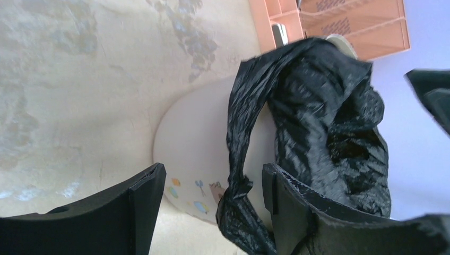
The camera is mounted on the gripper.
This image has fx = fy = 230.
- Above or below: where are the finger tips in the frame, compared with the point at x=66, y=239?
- Above.
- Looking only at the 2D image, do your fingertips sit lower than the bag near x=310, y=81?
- Yes.
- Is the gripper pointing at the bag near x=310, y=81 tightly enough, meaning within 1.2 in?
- No.
